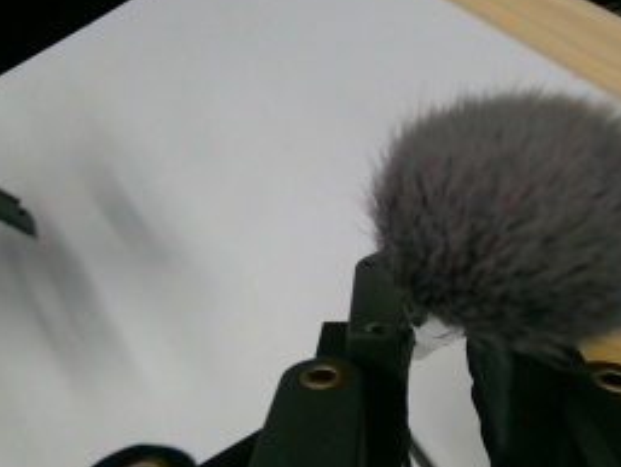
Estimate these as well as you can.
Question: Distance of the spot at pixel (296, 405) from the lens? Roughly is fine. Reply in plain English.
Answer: Depth: 6cm.

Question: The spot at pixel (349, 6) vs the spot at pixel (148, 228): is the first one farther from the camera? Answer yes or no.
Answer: yes

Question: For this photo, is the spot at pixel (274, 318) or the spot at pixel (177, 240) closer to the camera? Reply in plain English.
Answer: I'd say the spot at pixel (274, 318).

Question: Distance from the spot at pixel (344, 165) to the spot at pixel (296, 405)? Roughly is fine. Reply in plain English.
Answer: About 34cm apart.

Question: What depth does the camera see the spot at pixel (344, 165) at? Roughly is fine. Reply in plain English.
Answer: It's roughly 39cm from the lens.

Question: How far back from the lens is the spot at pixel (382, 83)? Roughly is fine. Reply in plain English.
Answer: I'd say 43cm.

